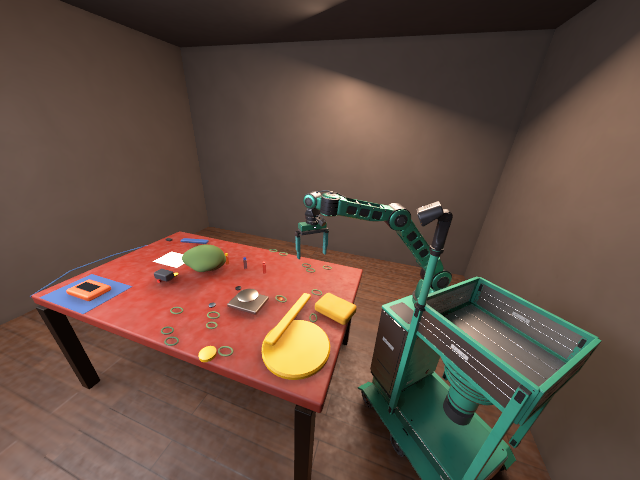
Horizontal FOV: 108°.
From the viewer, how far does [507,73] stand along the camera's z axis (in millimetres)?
2229

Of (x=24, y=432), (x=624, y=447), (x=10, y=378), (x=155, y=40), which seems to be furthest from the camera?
(x=155, y=40)

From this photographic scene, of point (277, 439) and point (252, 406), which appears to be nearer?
point (277, 439)

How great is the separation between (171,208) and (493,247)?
4106mm

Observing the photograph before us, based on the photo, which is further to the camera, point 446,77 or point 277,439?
point 446,77

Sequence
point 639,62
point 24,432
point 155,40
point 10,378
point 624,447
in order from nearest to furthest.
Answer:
point 624,447 → point 639,62 → point 24,432 → point 10,378 → point 155,40

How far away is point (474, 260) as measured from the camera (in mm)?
2858

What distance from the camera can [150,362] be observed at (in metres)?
1.77

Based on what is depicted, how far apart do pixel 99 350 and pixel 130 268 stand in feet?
2.83

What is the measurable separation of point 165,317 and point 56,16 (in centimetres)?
286.2

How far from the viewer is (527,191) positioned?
2.00 metres

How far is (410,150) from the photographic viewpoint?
2733mm

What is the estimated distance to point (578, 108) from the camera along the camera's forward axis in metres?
1.58

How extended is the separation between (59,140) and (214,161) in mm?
1675

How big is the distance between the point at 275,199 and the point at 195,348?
273.6cm

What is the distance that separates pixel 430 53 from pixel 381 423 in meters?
3.23

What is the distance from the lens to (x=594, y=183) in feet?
4.42

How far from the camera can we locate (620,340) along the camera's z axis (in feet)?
3.46

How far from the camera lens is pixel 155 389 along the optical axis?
5.240ft

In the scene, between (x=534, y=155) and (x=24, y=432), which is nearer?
(x=24, y=432)

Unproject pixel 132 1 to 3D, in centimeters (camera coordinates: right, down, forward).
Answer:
(-156.9, -199.6, 195.9)

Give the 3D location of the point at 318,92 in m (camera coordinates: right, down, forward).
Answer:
(-0.018, -1.761, 2.794)

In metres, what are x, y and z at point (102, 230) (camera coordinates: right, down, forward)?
(-2.431, -0.106, 2.616)
